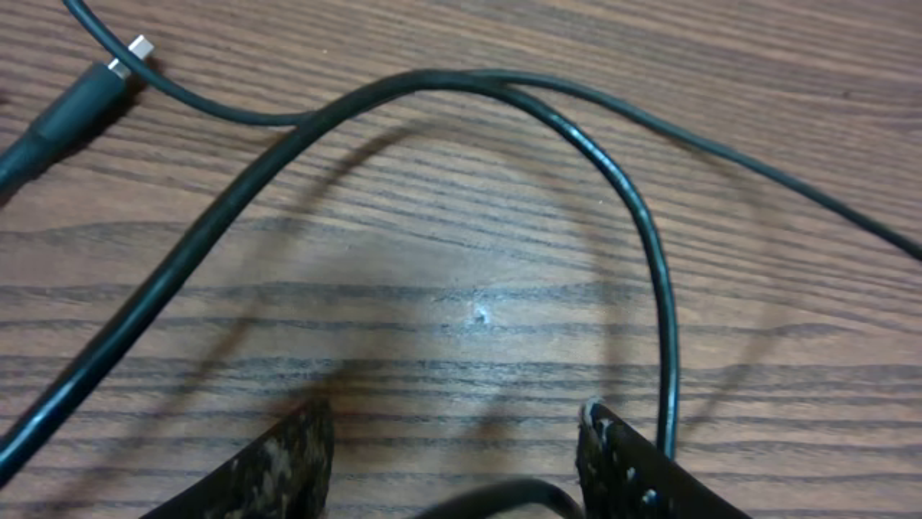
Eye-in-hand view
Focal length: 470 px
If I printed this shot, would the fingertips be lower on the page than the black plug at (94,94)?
yes
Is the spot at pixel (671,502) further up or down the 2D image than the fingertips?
down
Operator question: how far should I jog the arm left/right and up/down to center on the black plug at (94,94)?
10.2 centimetres left / 5.7 centimetres up
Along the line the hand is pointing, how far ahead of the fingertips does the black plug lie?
6.6 centimetres
